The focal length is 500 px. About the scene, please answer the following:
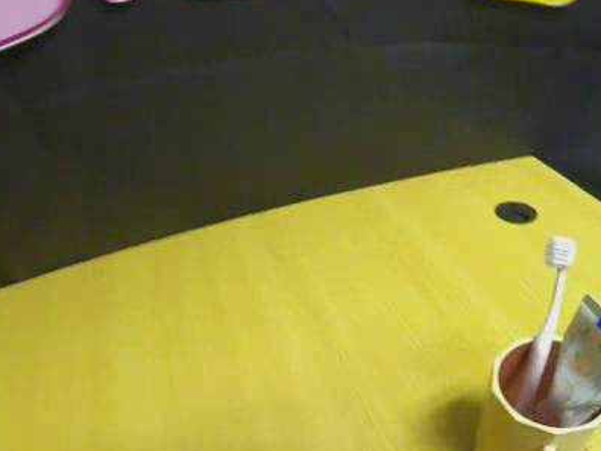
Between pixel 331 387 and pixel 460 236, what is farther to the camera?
pixel 460 236

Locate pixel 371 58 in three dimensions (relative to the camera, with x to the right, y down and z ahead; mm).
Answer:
(64, -200, 480)

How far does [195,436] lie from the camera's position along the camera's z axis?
1.131ft

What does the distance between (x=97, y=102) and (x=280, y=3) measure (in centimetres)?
19.6

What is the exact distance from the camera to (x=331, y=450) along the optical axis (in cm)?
32.1

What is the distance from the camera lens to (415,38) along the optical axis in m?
0.474

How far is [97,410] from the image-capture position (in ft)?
1.233

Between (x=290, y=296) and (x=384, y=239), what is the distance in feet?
0.467

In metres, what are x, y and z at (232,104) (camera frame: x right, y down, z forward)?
(-0.072, -0.139, 0.478)

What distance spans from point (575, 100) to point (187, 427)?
643 millimetres

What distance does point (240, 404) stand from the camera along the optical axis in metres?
0.370

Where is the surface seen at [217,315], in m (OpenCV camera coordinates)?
(-0.083, 0.096, 0.467)

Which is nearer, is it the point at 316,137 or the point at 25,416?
the point at 25,416

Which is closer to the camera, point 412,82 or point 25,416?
point 25,416

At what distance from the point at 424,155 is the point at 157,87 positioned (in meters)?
0.349

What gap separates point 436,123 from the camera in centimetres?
57.2

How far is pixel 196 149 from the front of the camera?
1.659 feet

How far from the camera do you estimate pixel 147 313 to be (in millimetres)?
482

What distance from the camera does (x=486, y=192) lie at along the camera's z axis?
2.065 ft

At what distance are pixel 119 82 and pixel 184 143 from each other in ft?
0.349

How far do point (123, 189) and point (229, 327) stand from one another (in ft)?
0.688
